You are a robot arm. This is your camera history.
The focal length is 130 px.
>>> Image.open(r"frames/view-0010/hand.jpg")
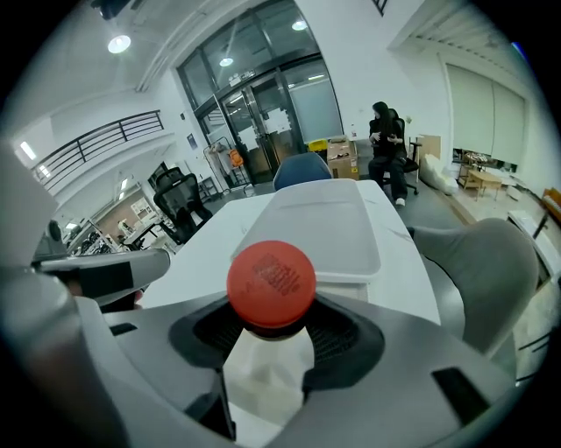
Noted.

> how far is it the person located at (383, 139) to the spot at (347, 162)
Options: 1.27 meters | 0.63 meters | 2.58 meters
0.63 meters
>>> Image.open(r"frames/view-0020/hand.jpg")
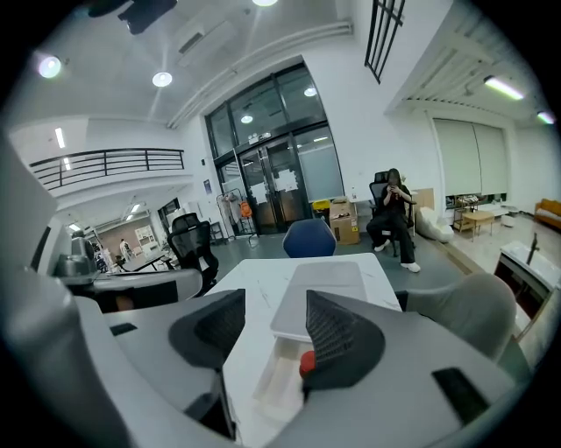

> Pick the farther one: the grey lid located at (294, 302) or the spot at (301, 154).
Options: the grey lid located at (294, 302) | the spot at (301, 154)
the spot at (301, 154)
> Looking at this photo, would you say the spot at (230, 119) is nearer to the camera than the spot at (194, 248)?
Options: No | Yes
No
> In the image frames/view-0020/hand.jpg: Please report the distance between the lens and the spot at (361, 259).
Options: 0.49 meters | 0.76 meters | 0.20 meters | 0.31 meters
0.49 meters
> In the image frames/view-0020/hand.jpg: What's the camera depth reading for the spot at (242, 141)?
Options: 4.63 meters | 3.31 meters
3.31 meters
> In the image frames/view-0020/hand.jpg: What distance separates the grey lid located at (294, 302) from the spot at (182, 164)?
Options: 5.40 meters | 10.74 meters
5.40 meters
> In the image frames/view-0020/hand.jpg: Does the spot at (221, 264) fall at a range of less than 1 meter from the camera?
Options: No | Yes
No
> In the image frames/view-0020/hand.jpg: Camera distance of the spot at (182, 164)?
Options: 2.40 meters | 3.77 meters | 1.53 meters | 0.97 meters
3.77 meters
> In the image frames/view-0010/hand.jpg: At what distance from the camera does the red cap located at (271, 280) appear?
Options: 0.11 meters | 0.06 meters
0.11 meters
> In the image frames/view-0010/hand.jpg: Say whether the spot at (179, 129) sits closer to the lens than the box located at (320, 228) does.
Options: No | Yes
No
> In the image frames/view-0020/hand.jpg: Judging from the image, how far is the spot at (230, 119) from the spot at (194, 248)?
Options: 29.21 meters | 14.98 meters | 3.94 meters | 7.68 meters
3.94 meters
